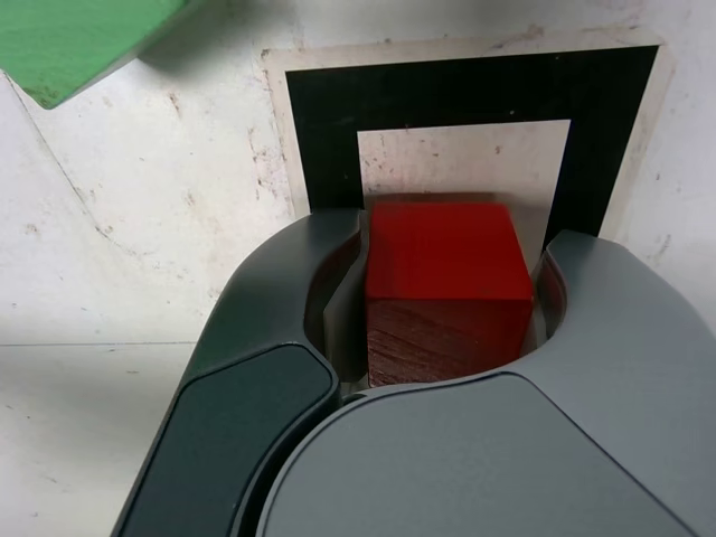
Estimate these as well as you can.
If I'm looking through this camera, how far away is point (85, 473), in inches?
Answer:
11.1 in
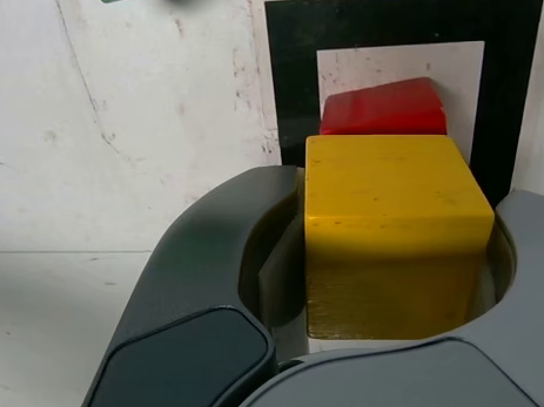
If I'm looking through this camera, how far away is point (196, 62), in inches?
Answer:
7.3 in
